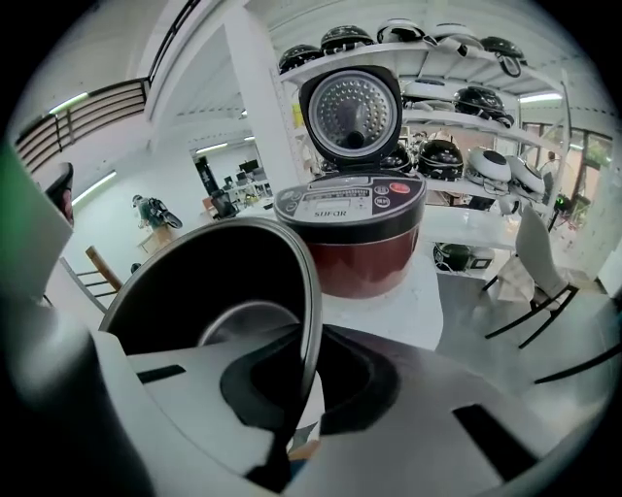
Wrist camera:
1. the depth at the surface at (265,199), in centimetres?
Approximately 211.6cm.
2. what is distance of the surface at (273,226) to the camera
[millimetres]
That's 129mm.
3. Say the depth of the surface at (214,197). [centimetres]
I'd say 331.9cm.
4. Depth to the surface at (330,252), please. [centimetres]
Maybe 16.7cm.
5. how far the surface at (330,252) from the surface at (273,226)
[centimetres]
I'd say 7.1cm.
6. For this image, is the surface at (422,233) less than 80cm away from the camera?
no
